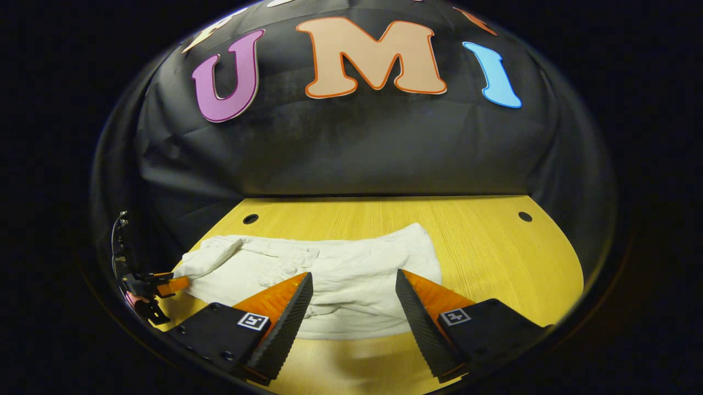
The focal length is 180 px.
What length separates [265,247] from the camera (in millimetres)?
383

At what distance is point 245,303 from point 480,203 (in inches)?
24.50

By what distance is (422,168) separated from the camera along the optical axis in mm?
452

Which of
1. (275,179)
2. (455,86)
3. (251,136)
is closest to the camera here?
(455,86)

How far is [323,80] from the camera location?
1.084ft

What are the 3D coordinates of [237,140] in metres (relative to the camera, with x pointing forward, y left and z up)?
(0.429, 0.354, 0.215)

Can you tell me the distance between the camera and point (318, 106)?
0.378 m

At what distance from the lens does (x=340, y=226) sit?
459mm

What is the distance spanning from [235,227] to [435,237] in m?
0.602

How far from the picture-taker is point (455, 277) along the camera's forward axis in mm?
263

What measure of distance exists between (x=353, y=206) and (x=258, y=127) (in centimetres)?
39.2

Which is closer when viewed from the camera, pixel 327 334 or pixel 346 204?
pixel 327 334

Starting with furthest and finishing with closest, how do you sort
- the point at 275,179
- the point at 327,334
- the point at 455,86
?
1. the point at 275,179
2. the point at 455,86
3. the point at 327,334

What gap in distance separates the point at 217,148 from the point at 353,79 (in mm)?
494

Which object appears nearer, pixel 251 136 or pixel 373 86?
pixel 373 86

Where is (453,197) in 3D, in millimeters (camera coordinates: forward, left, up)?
(512, -332, 15)

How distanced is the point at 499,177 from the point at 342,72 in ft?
1.893

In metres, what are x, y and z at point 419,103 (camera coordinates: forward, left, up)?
(0.359, -0.168, 0.282)

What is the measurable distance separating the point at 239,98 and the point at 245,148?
0.184m

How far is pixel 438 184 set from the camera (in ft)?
1.556

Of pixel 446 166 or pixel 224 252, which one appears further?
pixel 446 166

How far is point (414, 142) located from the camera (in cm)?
41.8

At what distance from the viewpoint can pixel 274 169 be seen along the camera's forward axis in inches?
19.52
